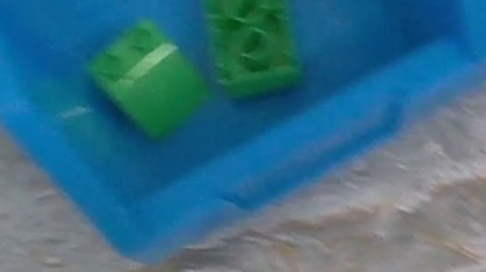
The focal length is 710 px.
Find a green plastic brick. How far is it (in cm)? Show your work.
Location: (252, 48)
Endpoints: (207, 23), (287, 7)
Span in pixels = sqrt((287 - 207)^2 + (23 - 7)^2) = 82 px
True span ≈ 3.3 cm
Distance from the camera = focal length * true span / span in pixels = 710 * 3.3 / 82 = 28.6 cm
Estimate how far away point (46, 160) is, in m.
0.211
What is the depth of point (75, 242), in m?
0.304
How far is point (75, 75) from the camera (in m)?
0.289
